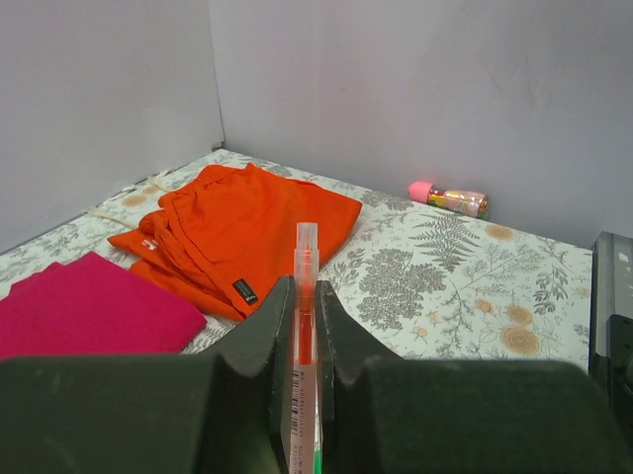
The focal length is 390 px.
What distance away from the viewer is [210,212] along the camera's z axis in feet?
1.78

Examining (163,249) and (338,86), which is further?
(338,86)

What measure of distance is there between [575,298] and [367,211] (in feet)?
1.00

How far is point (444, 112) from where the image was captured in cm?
60.7

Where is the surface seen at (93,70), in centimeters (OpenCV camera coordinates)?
(-33.9, -26.8, 60.4)

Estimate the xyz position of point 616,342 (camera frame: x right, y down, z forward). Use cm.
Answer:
(32.5, 10.7, 40.4)

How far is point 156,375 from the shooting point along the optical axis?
0.105 ft

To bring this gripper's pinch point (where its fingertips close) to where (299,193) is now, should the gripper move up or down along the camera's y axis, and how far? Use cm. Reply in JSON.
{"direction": "up", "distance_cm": 9.2}

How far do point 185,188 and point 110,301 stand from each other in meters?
0.25

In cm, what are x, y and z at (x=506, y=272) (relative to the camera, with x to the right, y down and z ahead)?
(26.0, 4.1, 50.6)

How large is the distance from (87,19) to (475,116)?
1.968 feet

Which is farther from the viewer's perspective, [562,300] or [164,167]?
[164,167]

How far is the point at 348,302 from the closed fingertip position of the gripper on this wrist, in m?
0.32

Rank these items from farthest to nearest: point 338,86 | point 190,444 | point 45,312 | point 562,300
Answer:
point 338,86 → point 562,300 → point 45,312 → point 190,444

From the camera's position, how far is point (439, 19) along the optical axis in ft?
1.80

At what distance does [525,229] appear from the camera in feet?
2.06

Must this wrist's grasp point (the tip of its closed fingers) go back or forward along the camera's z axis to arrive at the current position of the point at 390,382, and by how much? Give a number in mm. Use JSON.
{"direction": "back", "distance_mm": 113}

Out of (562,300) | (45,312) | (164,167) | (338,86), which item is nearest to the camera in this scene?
(45,312)

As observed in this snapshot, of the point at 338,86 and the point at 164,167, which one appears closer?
the point at 338,86

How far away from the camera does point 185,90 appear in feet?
2.50

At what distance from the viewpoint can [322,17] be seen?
24.98 inches

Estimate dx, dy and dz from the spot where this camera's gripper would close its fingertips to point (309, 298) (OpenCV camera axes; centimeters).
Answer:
(0.2, 0.4, -0.2)

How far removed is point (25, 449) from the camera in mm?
29

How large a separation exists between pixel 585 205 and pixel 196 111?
71.6cm

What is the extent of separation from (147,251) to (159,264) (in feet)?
0.13

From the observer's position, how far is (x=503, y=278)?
0.50 meters

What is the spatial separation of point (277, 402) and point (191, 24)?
2.640 ft
